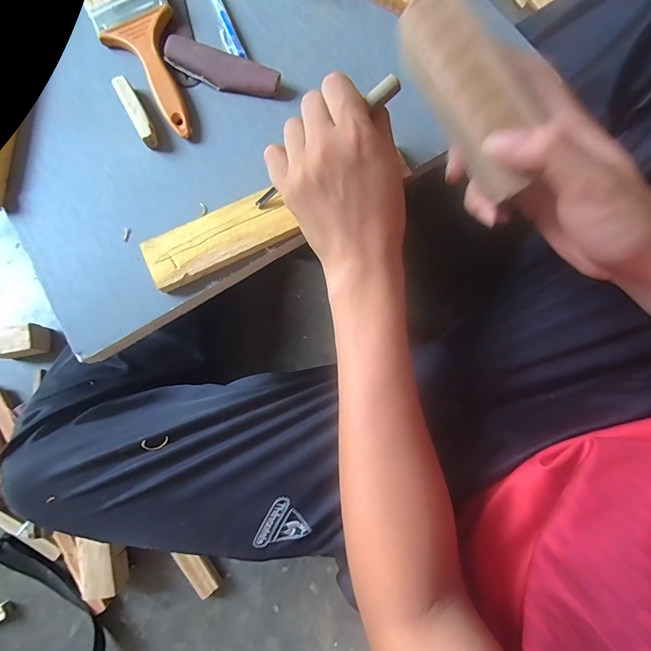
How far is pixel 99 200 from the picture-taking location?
0.301 metres

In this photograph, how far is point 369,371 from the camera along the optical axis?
24.6 cm

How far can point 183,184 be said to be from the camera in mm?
303

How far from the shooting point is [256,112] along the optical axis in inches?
12.46

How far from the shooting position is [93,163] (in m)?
0.310

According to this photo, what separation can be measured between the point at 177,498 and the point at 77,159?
0.311 meters

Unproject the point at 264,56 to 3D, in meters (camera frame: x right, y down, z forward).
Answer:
(-0.056, -0.247, 0.331)

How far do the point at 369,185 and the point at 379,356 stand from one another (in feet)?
0.372

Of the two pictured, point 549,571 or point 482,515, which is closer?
point 549,571

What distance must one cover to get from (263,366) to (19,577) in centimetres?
40.2

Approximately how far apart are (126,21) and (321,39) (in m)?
0.177

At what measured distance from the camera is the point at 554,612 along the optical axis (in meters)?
0.187

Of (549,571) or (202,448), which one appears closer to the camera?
(549,571)

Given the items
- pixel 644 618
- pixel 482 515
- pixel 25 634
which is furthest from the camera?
pixel 25 634

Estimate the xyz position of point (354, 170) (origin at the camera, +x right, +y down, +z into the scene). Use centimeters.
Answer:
(1.9, -9.9, 23.2)

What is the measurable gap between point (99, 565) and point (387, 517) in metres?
0.396

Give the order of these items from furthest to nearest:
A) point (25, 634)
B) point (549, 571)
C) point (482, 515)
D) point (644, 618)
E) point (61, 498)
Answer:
point (25, 634), point (61, 498), point (482, 515), point (549, 571), point (644, 618)

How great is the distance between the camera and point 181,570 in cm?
44.0

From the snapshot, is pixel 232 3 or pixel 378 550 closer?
pixel 378 550

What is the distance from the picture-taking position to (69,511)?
0.324 metres

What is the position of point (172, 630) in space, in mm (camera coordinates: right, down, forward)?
(-188, 375, 444)

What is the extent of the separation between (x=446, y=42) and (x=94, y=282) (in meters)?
0.293

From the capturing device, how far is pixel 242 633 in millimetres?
446
